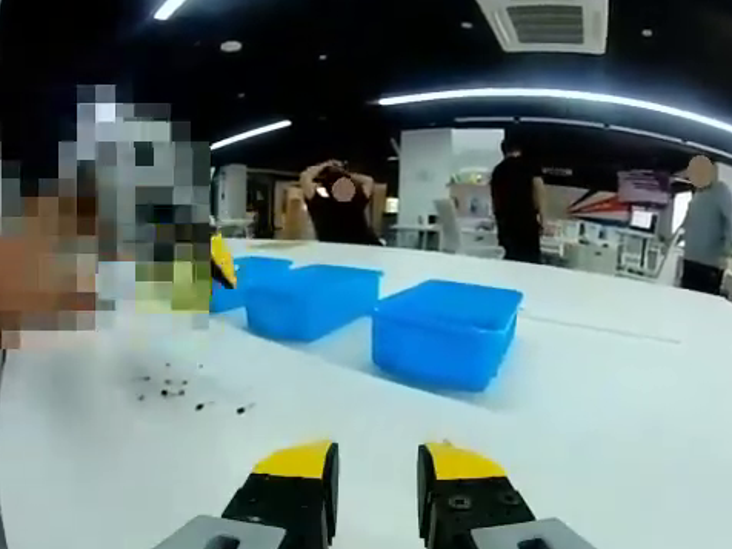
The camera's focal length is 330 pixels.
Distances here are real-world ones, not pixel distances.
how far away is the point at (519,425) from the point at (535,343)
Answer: About 17.0 centimeters.
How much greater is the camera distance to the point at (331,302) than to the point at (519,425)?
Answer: About 17.4 centimeters.
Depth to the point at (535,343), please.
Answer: About 33.5 centimeters.
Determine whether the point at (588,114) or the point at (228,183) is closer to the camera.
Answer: The point at (588,114).
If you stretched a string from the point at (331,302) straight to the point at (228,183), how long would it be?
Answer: About 487.7 centimeters.
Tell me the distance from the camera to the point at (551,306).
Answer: About 48.0 centimeters.
